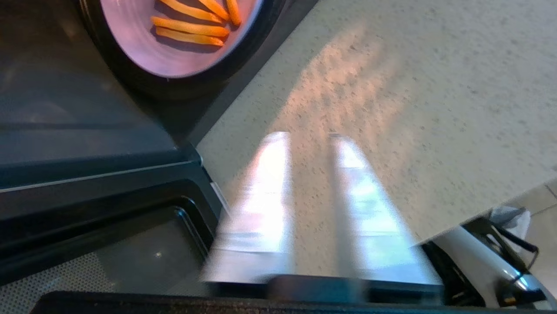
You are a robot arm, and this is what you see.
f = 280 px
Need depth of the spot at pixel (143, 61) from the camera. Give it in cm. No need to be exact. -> 28 cm or so.
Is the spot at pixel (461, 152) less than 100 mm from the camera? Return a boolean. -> False
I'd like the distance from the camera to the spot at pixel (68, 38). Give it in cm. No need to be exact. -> I'd estimate 32 cm.
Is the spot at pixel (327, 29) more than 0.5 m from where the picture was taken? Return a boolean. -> False
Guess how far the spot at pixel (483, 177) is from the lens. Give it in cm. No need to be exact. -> Its depth is about 23 cm.
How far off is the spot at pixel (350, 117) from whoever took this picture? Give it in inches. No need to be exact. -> About 11 in from the camera.
